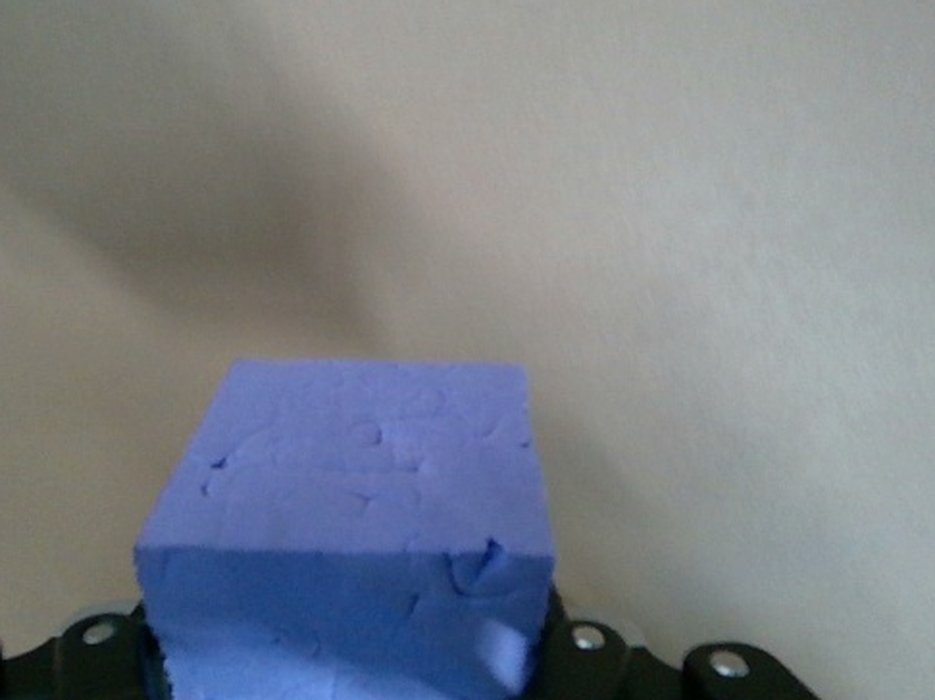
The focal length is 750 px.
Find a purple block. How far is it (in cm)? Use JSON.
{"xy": [349, 558], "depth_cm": 10.5}
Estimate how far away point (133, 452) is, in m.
0.29
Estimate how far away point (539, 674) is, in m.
0.10
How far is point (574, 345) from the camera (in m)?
0.27
